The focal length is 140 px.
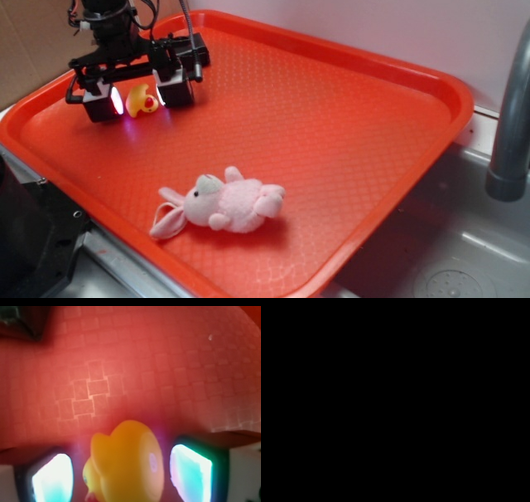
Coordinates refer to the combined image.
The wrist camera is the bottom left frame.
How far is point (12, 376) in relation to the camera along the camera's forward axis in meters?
0.065

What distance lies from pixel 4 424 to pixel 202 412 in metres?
0.104

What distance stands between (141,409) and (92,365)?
33 millimetres

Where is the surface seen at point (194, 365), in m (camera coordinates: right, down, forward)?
(0.034, -0.020, 0.073)

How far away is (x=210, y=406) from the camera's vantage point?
73 mm

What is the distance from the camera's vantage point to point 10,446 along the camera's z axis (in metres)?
0.063

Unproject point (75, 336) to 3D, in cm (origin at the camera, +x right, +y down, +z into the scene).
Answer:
(-2.9, -3.5, 6.9)

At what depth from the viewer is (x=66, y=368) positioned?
0.068 meters

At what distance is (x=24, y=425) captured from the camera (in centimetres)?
6.4

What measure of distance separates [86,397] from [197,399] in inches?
2.24

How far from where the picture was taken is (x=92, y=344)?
7.0 centimetres

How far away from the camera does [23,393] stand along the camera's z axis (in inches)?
2.57

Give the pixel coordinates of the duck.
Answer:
(125,465)

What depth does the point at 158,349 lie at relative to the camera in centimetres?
7.2

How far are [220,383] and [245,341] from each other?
0.109ft
